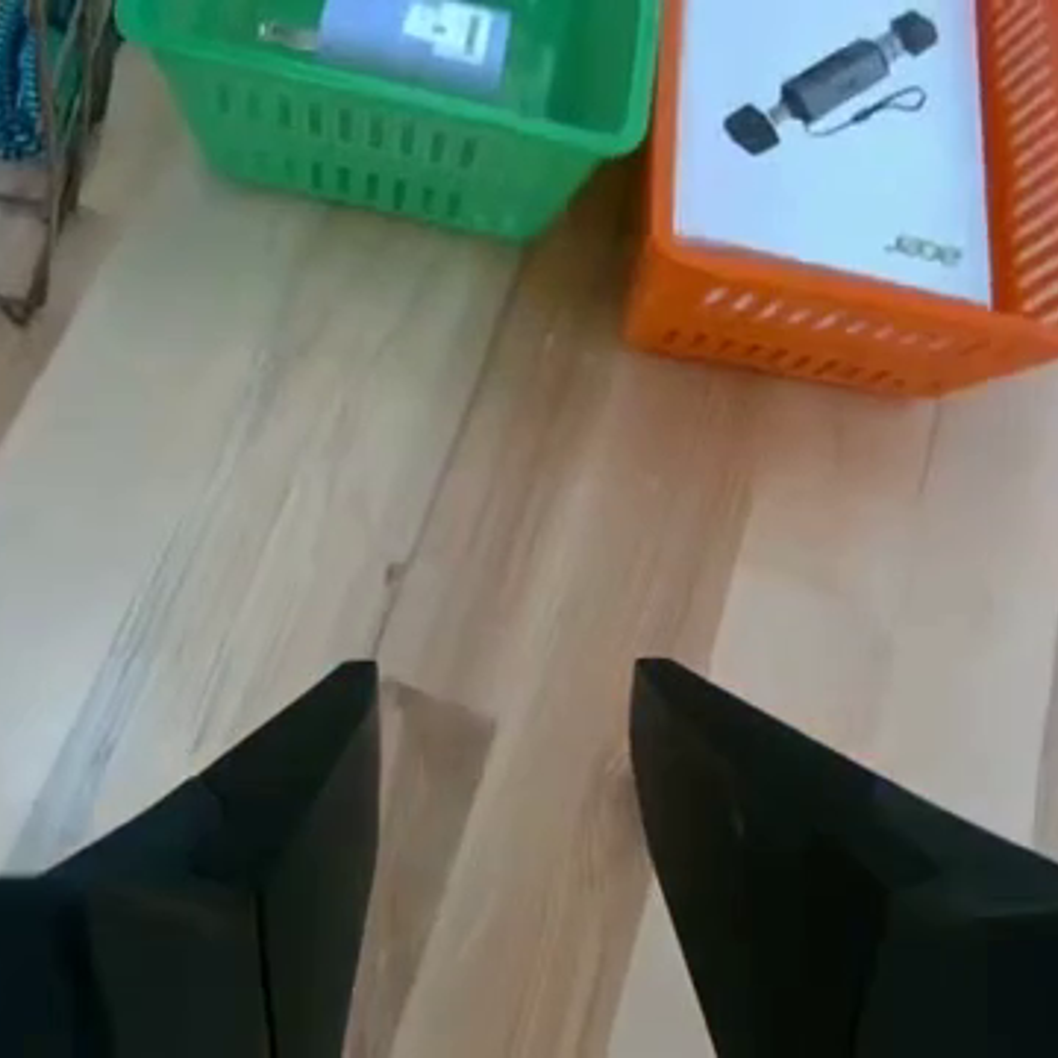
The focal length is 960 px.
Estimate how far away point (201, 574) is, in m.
0.23
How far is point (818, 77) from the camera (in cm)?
24.6
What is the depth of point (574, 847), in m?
0.22
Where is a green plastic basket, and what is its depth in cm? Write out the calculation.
Position in the image: (336, 133)
Endpoints: (186, 120), (648, 120)
Span in the image = 648 - 186 = 462 px
Actual span ≈ 10.8 cm
Distance from the camera = focal length * actual span / span in the image = 960 * 10.8 / 462 = 22.4 cm
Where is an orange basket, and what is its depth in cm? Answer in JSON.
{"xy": [733, 307], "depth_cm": 22.1}
